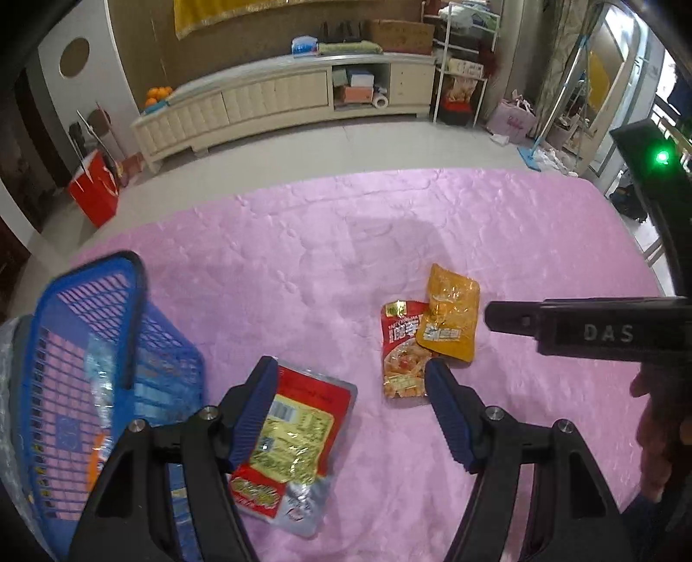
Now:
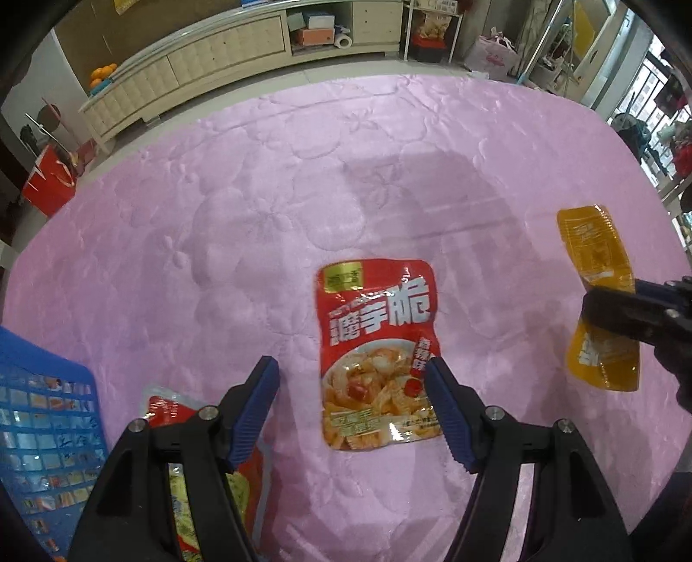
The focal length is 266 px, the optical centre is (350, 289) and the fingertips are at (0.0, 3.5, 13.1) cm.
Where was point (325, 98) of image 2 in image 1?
[381, 187]
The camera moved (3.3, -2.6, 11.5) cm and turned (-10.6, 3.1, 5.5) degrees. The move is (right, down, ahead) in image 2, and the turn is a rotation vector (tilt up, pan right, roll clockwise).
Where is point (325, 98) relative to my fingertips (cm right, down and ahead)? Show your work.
Match in image 1: (381, 187)
Lens distortion: too large to triangulate
Depth ≈ 19.6 cm
Right of the camera ≈ -2.3 cm
Down from the camera ≈ -17.5 cm
From the fingertips = (right, down, depth) - fingertips = (-2.3, -17.5, 19.6) - (0.0, 3.5, 13.1) = (-2.3, -21.0, 6.5) cm
Is that point where the fingertips would close? no
